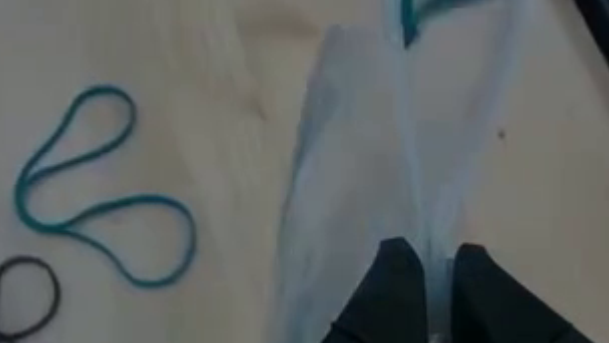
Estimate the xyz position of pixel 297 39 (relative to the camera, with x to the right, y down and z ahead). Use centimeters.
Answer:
(-0.3, -7.3, 35.9)

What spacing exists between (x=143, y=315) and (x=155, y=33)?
148mm

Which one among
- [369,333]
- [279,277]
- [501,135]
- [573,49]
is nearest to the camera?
[369,333]

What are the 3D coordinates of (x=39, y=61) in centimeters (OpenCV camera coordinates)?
(-13.0, -5.4, 33.2)

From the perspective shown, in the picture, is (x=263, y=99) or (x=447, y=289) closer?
(x=447, y=289)

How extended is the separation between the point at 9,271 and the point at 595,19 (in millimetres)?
347

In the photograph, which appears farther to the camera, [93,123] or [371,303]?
[93,123]

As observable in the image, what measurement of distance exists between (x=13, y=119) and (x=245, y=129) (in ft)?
0.35

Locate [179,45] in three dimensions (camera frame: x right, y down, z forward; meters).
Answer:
(-0.065, -0.066, 0.346)

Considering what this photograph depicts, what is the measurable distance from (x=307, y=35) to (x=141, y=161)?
0.12 metres

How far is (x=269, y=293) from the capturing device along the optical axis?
0.30 m

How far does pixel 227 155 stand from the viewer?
0.32 meters

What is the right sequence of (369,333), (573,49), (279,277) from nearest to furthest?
(369,333) → (279,277) → (573,49)

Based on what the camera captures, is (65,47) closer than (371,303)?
No

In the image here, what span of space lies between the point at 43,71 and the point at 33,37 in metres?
0.02

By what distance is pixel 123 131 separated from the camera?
1.051 feet

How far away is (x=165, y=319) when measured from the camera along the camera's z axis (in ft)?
0.94

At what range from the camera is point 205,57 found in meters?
0.35

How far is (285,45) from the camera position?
14.01 inches

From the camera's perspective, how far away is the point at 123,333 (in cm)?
28.4

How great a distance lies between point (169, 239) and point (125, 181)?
0.04 m

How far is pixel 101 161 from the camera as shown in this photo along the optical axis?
314mm

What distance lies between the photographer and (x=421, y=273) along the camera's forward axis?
88 millimetres
